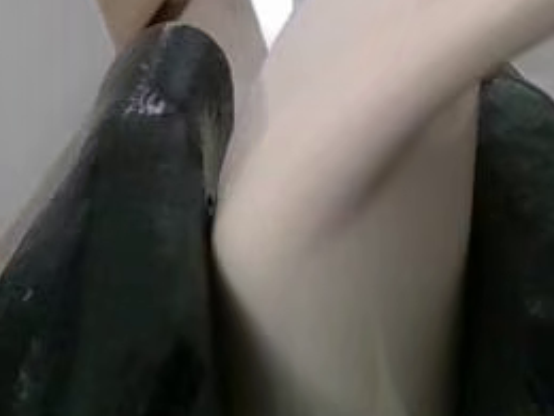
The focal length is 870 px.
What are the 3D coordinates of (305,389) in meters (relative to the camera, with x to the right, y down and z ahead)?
(0.002, 0.013, 0.066)

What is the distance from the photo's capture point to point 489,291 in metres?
0.064

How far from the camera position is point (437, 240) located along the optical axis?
6.2 centimetres

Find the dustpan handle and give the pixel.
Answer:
(388, 137)

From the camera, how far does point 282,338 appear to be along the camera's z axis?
0.063 metres

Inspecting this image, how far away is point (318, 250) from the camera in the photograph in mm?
60

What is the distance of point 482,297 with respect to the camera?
6.5 centimetres

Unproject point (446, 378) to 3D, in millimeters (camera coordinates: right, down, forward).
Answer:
(13, 13, 69)

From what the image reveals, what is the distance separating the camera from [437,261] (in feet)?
0.207

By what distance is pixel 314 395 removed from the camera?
0.067m

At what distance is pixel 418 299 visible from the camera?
0.064m
